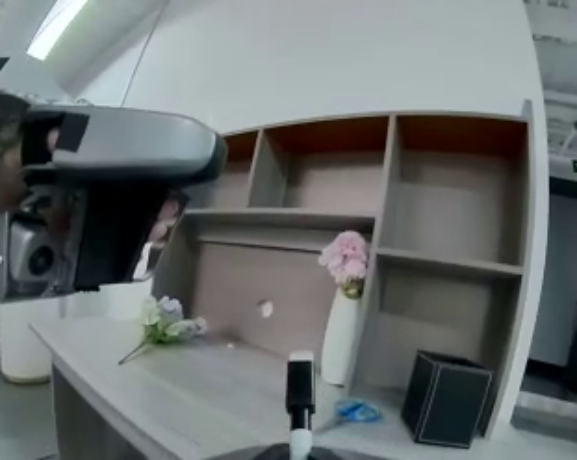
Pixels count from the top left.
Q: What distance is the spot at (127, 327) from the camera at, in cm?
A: It's about 72.9 centimeters away.
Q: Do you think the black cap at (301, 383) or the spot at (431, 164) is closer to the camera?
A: The black cap at (301, 383) is closer to the camera.
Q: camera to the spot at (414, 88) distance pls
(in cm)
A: About 70.2 centimeters from the camera.
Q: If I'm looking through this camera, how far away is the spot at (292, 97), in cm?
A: I'd estimate 89.9 centimeters.
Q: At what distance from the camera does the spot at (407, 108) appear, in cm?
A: It's 69.6 centimeters away.
